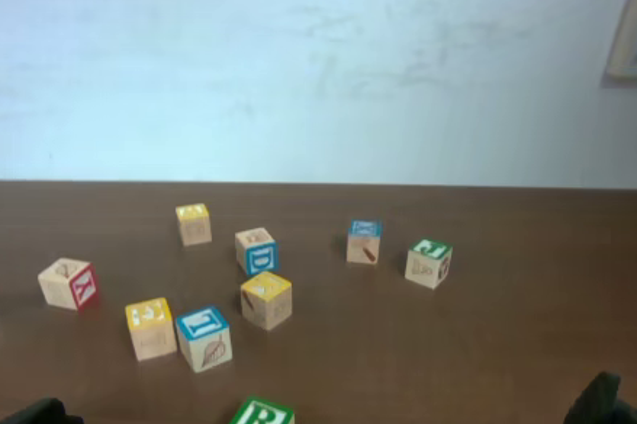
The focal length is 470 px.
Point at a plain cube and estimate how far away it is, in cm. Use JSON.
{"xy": [267, 288], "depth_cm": 37.2}
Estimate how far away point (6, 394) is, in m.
0.32
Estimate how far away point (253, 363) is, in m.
0.34
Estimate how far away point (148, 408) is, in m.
0.31
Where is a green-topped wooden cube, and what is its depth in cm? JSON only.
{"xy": [431, 254], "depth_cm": 41.5}
